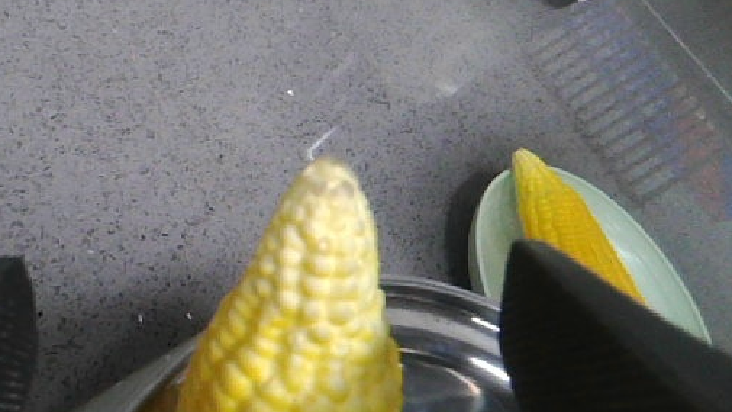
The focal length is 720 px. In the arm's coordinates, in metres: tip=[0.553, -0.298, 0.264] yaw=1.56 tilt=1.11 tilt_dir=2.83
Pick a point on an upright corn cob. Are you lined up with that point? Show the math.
Upright corn cob: pixel (292, 380)
Spot straight below the gripper: (134, 381)
Gap right in the image ≈ -0.014 m (as if seen from straight overhead; perspective puts the point's pixel right of the landing spot)
Gap up in the image ≈ -0.023 m
Image right, in the arm's axes = (cos(yaw), sin(yaw)) = (cos(1.56), sin(1.56)) = (0.011, 1.000)
Image up, in the arm's axes = (-sin(yaw), cos(yaw)) = (-1.000, 0.011)
Move = gap right × image right + gap up × image up = -0.014 × (0.011, 1.000) + (-0.023) × (-1.000, 0.011) = (0.023, -0.014) m
Goal = tip + move = (0.553, -0.298) + (0.023, -0.014) = (0.576, -0.312) m
Distance to move = √(0.023² + (-0.014)²) = 0.027 m
Lined up (within 0.02 m)? 0.027 ≥ 0.02, so no
